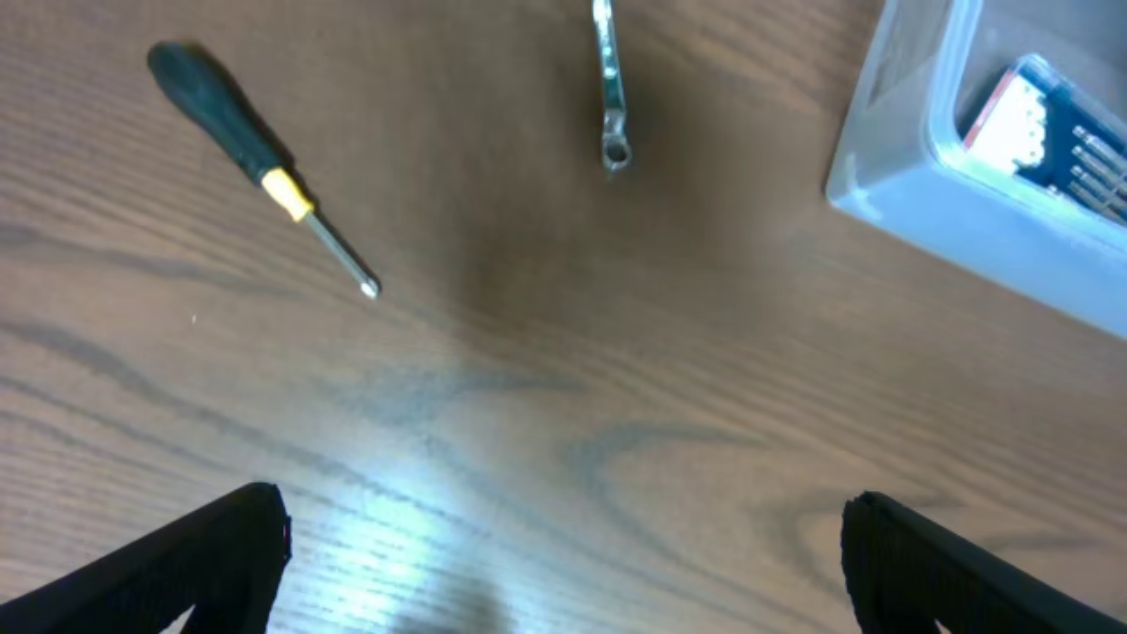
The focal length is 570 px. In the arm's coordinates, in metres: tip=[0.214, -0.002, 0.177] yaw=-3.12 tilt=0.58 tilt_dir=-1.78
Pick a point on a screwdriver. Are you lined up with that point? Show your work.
Screwdriver: at (194, 80)
Going straight down, the gripper lands at: (506, 427)
Error right in the image ≈ -0.146 m
Error up in the image ≈ 0.158 m
Image right, in the arm's axes = (cos(yaw), sin(yaw)) = (cos(-3.12), sin(-3.12)) = (-1.000, -0.022)
Image up, in the arm's axes = (-sin(yaw), cos(yaw)) = (0.022, -1.000)
Move = error right × image right + error up × image up = -0.146 × (-1.000, -0.022) + 0.158 × (0.022, -1.000) = (0.149, -0.155) m
Target = tip + move = (0.214, -0.002) + (0.149, -0.155) = (0.363, -0.157) m
Length of the move = √(0.149² + (-0.155)²) = 0.215 m
Lined up (within 0.02 m)? 0.215 ≥ 0.02, so no
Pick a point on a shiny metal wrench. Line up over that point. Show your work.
Shiny metal wrench: at (617, 147)
Going straight down, the gripper lands at: (506, 427)
Error right in the image ≈ 0.054 m
Error up in the image ≈ 0.143 m
Image right, in the arm's axes = (cos(yaw), sin(yaw)) = (cos(-3.12), sin(-3.12)) = (-1.000, -0.022)
Image up, in the arm's axes = (-sin(yaw), cos(yaw)) = (0.022, -1.000)
Move = error right × image right + error up × image up = 0.054 × (-1.000, -0.022) + 0.143 × (0.022, -1.000) = (-0.051, -0.144) m
Target = tip + move = (0.214, -0.002) + (-0.051, -0.144) = (0.163, -0.146) m
Length of the move = √((-0.051)² + (-0.144)²) = 0.153 m
Already lined up (within 0.02 m)? 0.153 ≥ 0.02, so no
